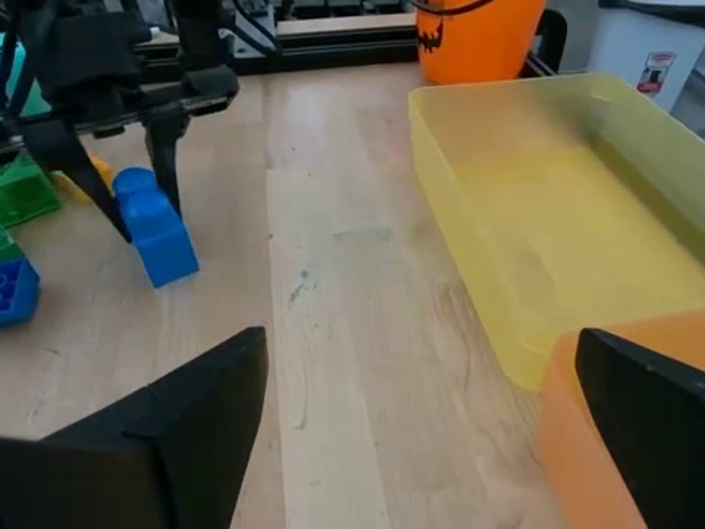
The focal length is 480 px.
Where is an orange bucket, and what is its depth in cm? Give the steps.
Location: (475, 31)
Edge pixels: (419, 41), (530, 41)
Span in pixels = 530 - 419 = 111 px
Actual span ~ 11.4 cm
Depth = focal length * actual span / span in pixels = 480 * 11.4 / 111 = 49.3 cm
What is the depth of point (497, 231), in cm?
35.3
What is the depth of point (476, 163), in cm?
41.4
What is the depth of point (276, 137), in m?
0.450
